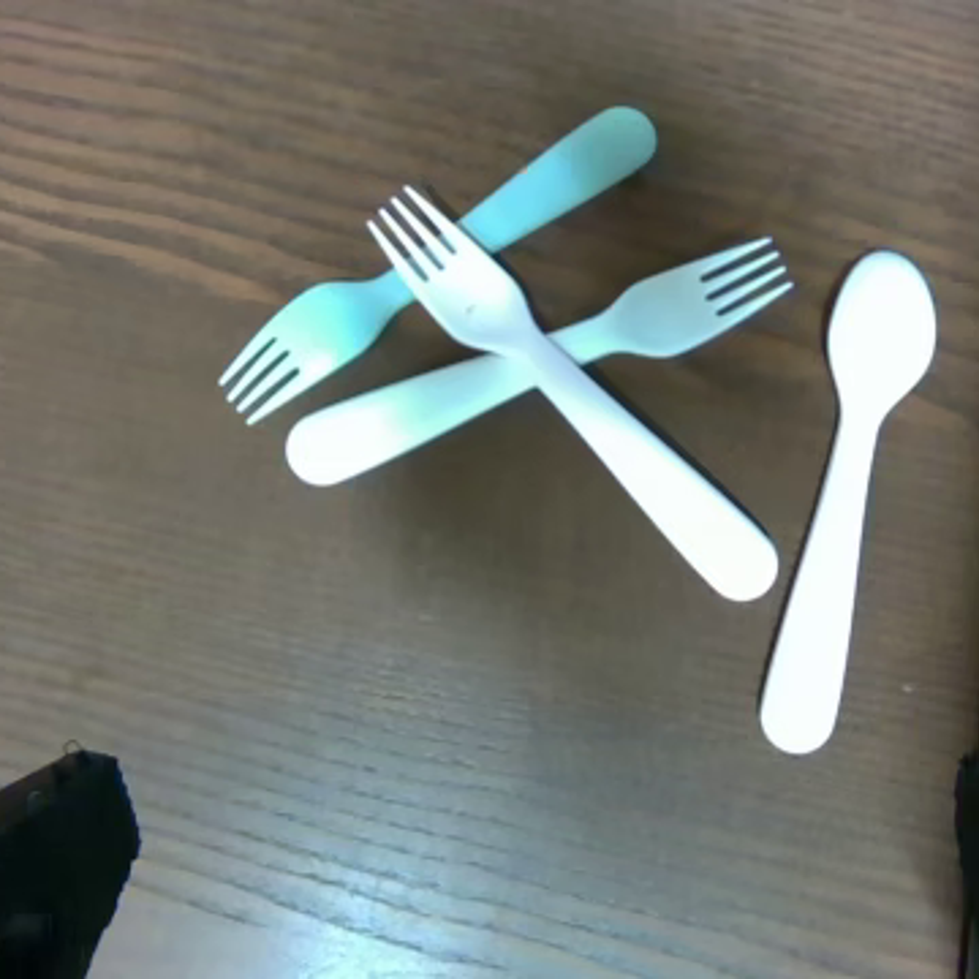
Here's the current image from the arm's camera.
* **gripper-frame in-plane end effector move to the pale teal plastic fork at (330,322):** Left 6.1 cm and up 0.0 cm.
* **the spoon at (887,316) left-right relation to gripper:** Right.
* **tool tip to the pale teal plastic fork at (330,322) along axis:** 19.2 cm.
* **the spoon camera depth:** 28.0 cm.
